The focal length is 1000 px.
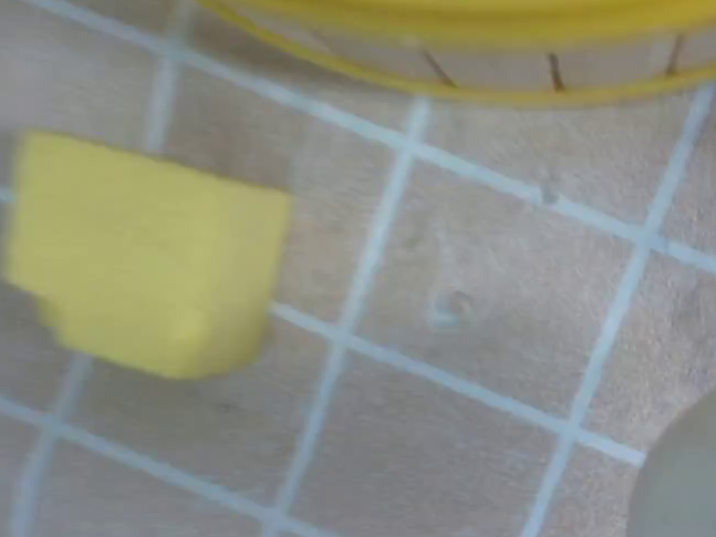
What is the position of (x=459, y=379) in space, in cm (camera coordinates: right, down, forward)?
(2.0, 2.2, 19.5)

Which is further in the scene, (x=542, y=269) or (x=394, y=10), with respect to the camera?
(x=542, y=269)

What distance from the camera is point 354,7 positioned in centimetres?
13.2

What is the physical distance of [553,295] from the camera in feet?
0.626

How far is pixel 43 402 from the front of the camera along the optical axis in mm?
222

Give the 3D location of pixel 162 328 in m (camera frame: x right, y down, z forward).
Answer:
(-0.034, 0.010, 0.177)

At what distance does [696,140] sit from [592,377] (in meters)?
0.048

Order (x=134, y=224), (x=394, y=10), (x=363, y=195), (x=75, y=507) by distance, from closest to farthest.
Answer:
1. (x=394, y=10)
2. (x=134, y=224)
3. (x=363, y=195)
4. (x=75, y=507)

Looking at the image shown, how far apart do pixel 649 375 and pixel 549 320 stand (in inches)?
0.85

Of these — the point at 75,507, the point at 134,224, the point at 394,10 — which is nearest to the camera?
the point at 394,10

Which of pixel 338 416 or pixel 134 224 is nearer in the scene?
pixel 134 224

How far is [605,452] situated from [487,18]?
0.096 meters

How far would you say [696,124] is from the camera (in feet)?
0.595

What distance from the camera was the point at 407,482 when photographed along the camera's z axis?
7.85 inches

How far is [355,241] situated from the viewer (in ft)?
0.653

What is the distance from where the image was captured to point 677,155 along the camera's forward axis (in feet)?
0.600

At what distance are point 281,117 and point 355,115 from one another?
1.6 centimetres

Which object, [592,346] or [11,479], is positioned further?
[11,479]

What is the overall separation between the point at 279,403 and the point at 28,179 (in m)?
0.065

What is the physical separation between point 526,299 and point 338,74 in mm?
56

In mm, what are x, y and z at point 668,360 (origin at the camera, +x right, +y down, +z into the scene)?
(59, 17, 186)

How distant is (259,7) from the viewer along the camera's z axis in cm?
14.0

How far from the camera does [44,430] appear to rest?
22.2 cm
